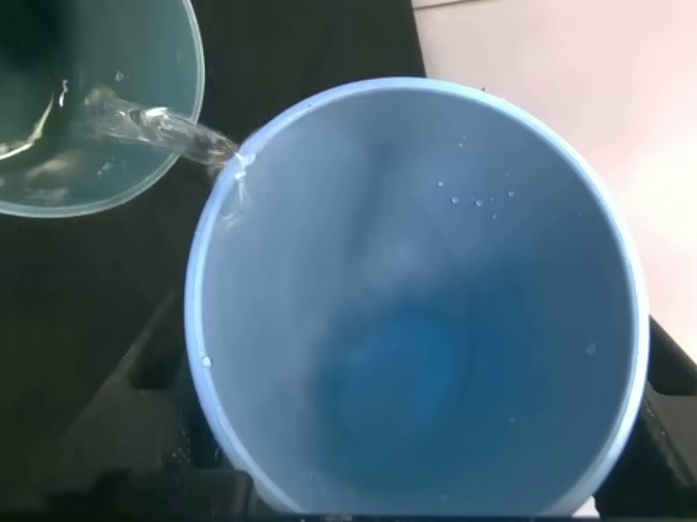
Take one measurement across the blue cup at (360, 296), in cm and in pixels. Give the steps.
True size ≈ 7.2 cm
Edges: (185, 296), (642, 296)
Apparent size = 642 - 185 = 457 px
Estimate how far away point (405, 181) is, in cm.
10.3
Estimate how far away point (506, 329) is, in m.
0.110
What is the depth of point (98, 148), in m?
0.148
